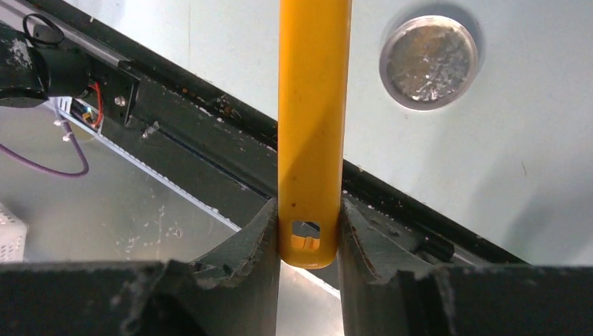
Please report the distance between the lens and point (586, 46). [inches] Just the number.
10.3
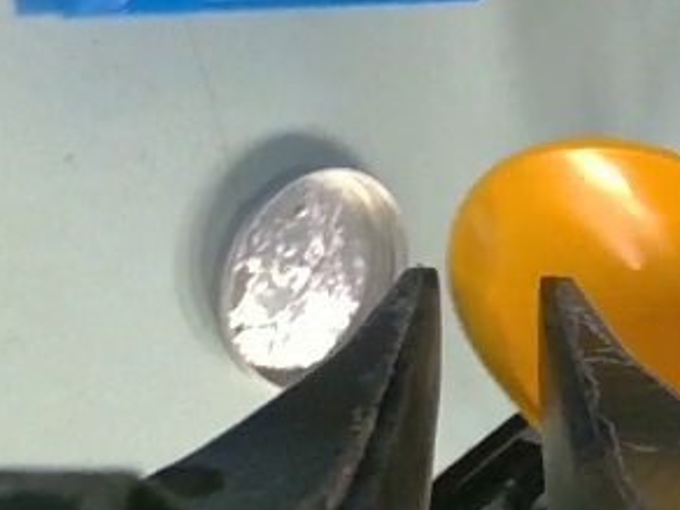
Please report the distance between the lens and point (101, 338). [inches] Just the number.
13.4
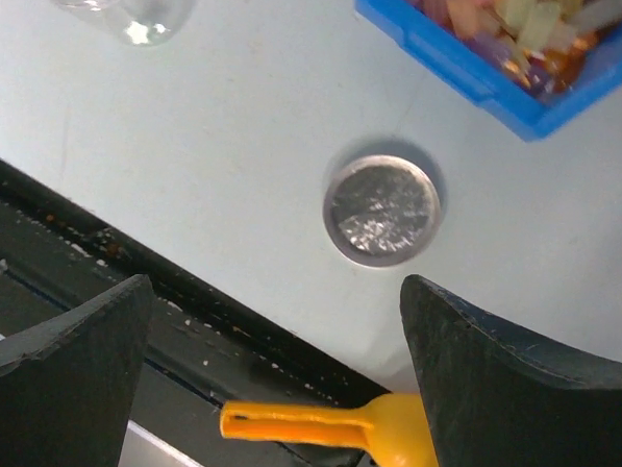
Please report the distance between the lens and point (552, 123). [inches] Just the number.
10.8
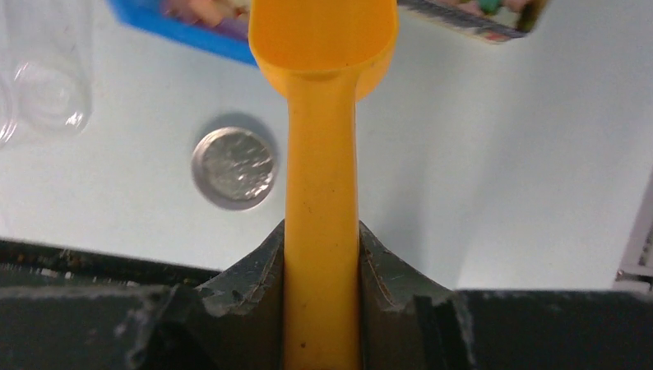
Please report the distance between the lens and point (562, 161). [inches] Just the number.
13.6
